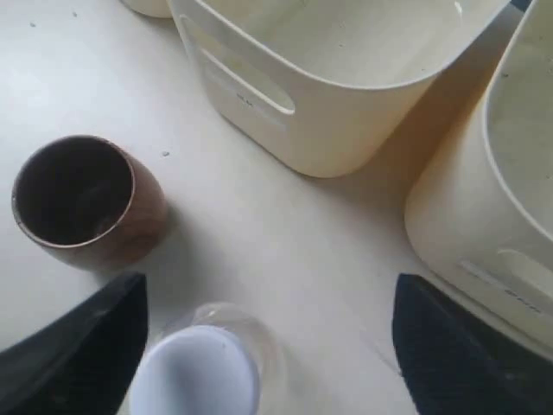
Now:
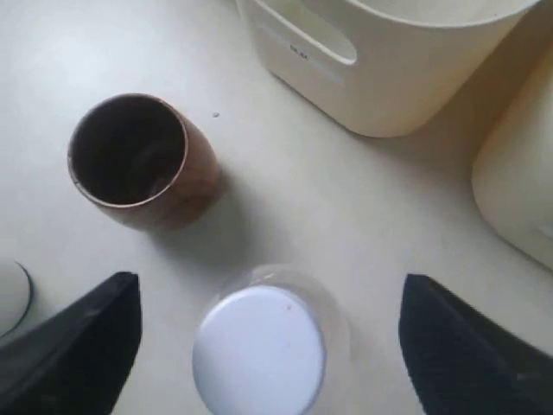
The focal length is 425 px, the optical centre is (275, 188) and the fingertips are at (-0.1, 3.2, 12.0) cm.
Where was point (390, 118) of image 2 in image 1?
[330, 161]
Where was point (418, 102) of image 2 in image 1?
[353, 148]
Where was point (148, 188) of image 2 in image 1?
[93, 228]
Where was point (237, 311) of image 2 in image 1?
[177, 350]
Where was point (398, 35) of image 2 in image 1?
[329, 93]
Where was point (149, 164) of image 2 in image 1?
[96, 203]
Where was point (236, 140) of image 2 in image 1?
[185, 178]
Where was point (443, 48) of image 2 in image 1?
[369, 106]
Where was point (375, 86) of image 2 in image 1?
[313, 133]
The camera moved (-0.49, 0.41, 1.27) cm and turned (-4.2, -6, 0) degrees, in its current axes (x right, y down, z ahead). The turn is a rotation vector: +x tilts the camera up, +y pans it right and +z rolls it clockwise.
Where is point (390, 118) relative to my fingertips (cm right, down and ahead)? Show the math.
In image 1: (330, 161)
Lens distortion: small
Corrected for the turn = (330, 161) rotated by (4.2, 6, 0) degrees = (377, 129)
Disparity in x = 377 - 390 = -13 px
Pixels from centre = 377 - 275 = 102 px
Depth = (focal length × move right - pixels from centre × move ahead) / disparity = (425 × (-0.49) - 102 × 1.27) / (-13) = (-208.25 - 129.54) / (-13) = -337.79 / (-13) = 26.0 cm
Right of the camera = (x - centre x) × depth / focal length = (390 - 275) × 26.0 / 425 = 7.0 cm
Down from the camera = (y - centre y) × depth / focal length = (118 - 188) × 26.0 / 425 = -4.3 cm
Offset = (right, down, depth) - fingertips = (7.0, -4.3, 26.0) - (-0.1, 3.2, 12.0) = (7.1, -7.5, 14.0) cm
Between the fingers? no
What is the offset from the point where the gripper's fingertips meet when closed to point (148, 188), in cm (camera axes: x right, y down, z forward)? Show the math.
In image 1: (93, 228)
Lens distortion: small
Corrected for the turn = (93, 228) rotated by (4.2, 6, 0) degrees = (144, 196)
Disparity in y = 196 - 188 = 8 px, too small to triangulate
Depth by eye ≈ 28.4 cm
Right of the camera = (x - centre x) × depth / focal length = (148 - 275) × 28.4 / 425 = -8.5 cm
Down from the camera = (y - centre y) × depth / focal length = (188 - 188) × 28.4 / 425 = 0.0 cm
Offset = (right, down, depth) - fingertips = (-8.5, 0.0, 28.4) - (-0.1, 3.2, 12.0) = (-8.4, -3.2, 16.4) cm
Between the fingers? no
